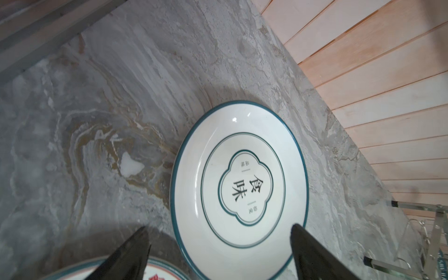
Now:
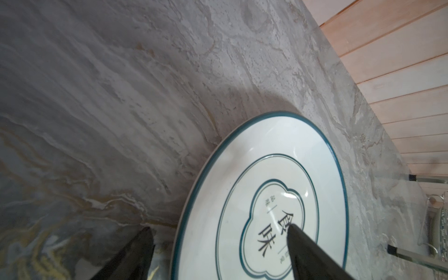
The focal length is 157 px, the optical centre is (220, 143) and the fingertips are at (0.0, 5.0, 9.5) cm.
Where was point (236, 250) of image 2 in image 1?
[215, 187]
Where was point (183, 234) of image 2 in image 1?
[179, 160]
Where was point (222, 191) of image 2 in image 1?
[209, 143]
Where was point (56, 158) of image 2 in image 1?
[125, 96]
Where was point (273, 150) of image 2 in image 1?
[250, 130]
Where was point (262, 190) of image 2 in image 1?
[239, 154]
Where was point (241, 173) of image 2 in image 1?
[224, 137]
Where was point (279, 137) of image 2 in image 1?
[255, 122]
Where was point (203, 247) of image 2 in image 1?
[192, 176]
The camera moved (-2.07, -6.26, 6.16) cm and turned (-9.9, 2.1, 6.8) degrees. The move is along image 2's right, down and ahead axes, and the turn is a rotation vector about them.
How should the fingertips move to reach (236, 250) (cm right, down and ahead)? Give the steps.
Match in image 1: (215, 187)
Lens distortion: small
Without the rotation = (215, 187) rotated by (9.9, -2.1, -6.8) degrees = (213, 160)
Parallax in y = 160 - 250 = -90 px
Pixels from centre = 160 - 143 = 17 px
Depth = (focal length * move down - pixels from centre * move ahead) / parallax = (157 * (-6.26) - 17 * 6.16) / (-90) = (-982.82 - 104.72) / (-90) = -1087.54 / (-90) = 12.1 cm
Right of the camera ~ 1.3 cm
Down from the camera ~ 7.8 cm
From the fingertips = (right, down, depth) - fingertips = (1.3, 7.8, 12.1) - (0.0, 5.0, 9.5) = (1.3, 2.8, 2.6) cm
Between the fingers? no
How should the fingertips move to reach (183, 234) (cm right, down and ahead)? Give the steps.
Match in image 1: (179, 160)
Lens distortion: small
Without the rotation = (179, 160) rotated by (9.9, -2.1, -6.8) degrees = (174, 138)
Parallax in y = 138 - 234 = -96 px
Pixels from centre = 138 - 143 = -5 px
Depth = (focal length * move down - pixels from centre * move ahead) / parallax = (157 * (-6.26) - (-5) * 6.16) / (-96) = (-982.82 - (-30.8)) / (-96) = -952.02 / (-96) = 9.9 cm
Right of the camera ~ -2.3 cm
Down from the camera ~ 5.4 cm
From the fingertips = (right, down, depth) - fingertips = (-2.3, 5.4, 9.9) - (0.0, 5.0, 9.5) = (-2.3, 0.4, 0.4) cm
Between the fingers? maybe
